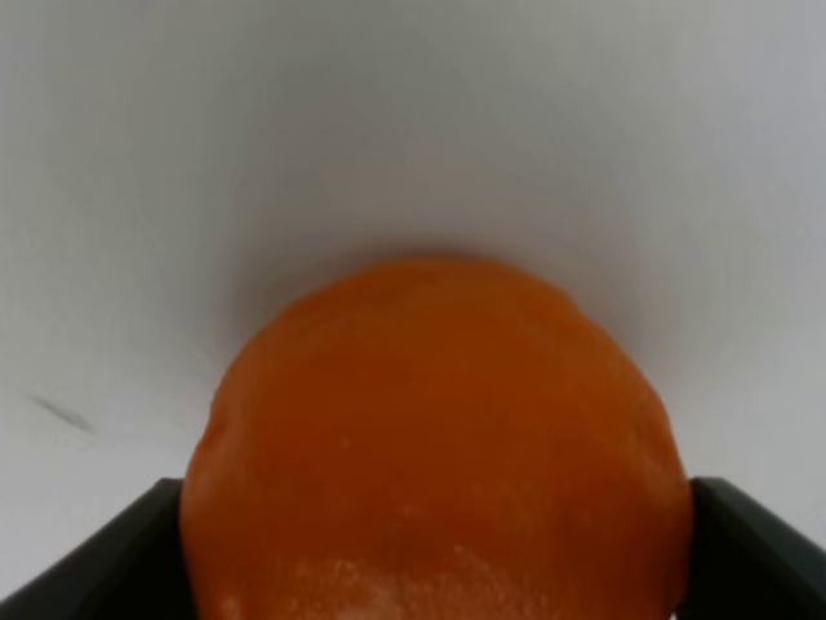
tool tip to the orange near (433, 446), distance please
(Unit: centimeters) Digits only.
4.2
